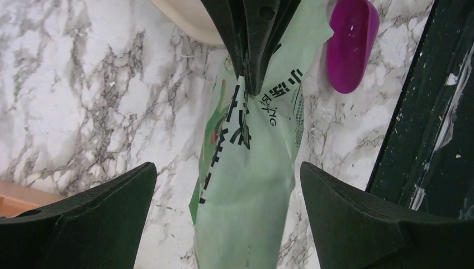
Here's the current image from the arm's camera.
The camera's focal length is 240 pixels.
[request] How much space is there between your fingertips and the magenta scoop at <354, 22> (cm)?
[reply] about 27.7 cm
[request] Can you confirm the jaws are lined up with the green litter bag at <254, 127> to within 1 cm? (Y/N)
[reply] N
[request] Moving forward 9 cm along where it's aimed, does the hand stay short of the green litter bag at <254, 127>? (Y/N)
[reply] N
